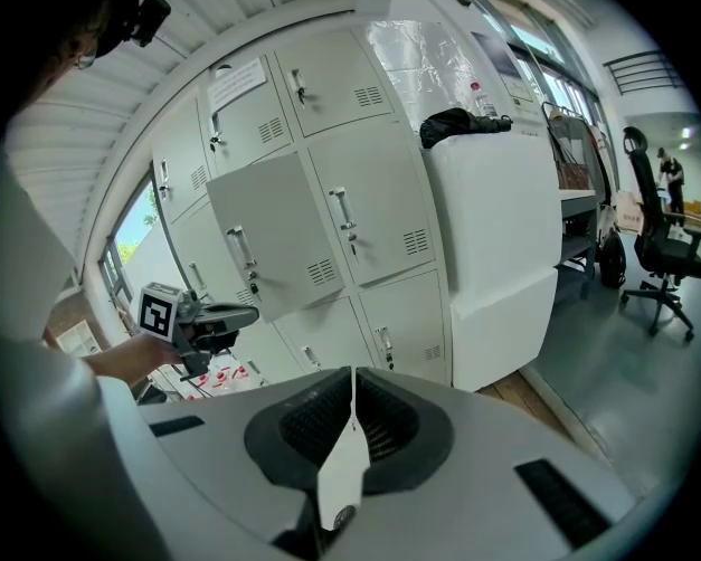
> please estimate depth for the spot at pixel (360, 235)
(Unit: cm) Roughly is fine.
47 cm
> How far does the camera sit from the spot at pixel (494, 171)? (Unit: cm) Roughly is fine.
36 cm
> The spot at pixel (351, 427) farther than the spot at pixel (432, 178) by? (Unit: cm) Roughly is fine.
31 cm
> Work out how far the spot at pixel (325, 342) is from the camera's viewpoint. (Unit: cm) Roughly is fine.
61 cm
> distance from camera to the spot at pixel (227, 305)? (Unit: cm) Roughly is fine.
28 cm
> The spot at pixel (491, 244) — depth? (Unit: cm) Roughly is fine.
43 cm
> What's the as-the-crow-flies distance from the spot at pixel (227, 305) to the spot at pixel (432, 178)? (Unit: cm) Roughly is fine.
66 cm
